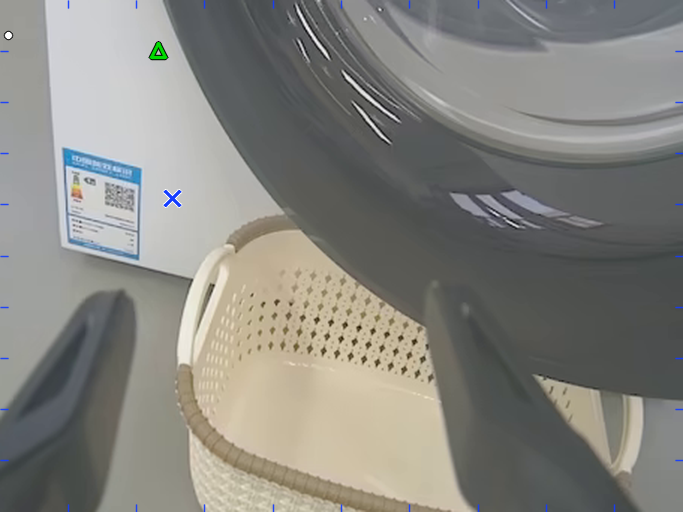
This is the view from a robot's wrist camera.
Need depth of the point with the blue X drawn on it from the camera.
54.9 cm
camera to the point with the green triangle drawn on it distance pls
46.0 cm
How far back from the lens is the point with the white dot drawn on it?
80.3 cm
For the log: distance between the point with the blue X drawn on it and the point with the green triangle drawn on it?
12.7 cm
